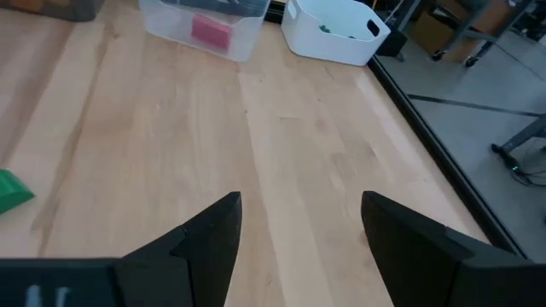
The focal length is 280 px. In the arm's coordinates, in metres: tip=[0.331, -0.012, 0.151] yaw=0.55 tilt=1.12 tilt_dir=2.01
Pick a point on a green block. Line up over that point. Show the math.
Green block: pixel (15, 193)
Spot straight below the gripper: below the image
Offset right in the image ≈ -0.184 m
Offset up in the image ≈ 0.060 m
Image right, in the arm's axes = (cos(yaw), sin(yaw)) = (cos(0.55), sin(0.55)) = (0.853, 0.523)
Image up, in the arm's axes = (-sin(yaw), cos(yaw)) = (-0.523, 0.853)
Move = offset right * image right + offset up * image up = -0.184 * (0.853, 0.523) + 0.060 * (-0.523, 0.853) = (-0.188, -0.045) m
Goal = tip + move = (0.331, -0.012) + (-0.188, -0.045) = (0.143, -0.057) m
Length of the move = sqrt((-0.188)^2 + (-0.045)^2) = 0.193 m
Lined up before the move (within 0.02 m)? 0.193 >= 0.02, so no
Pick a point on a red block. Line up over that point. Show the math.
Red block: pixel (211, 32)
Spot straight below the gripper: below the image
Offset right in the image ≈ -0.085 m
Offset up in the image ≈ 0.356 m
Image right, in the arm's axes = (cos(yaw), sin(yaw)) = (cos(0.55), sin(0.55)) = (0.853, 0.523)
Image up, in the arm's axes = (-sin(yaw), cos(yaw)) = (-0.523, 0.853)
Move = offset right * image right + offset up * image up = -0.085 * (0.853, 0.523) + 0.356 * (-0.523, 0.853) = (-0.259, 0.259) m
Goal = tip + move = (0.331, -0.012) + (-0.259, 0.259) = (0.072, 0.247) m
Length of the move = sqrt((-0.259)^2 + 0.259^2) = 0.366 m
Lined up before the move (within 0.02 m)? 0.366 >= 0.02, so no
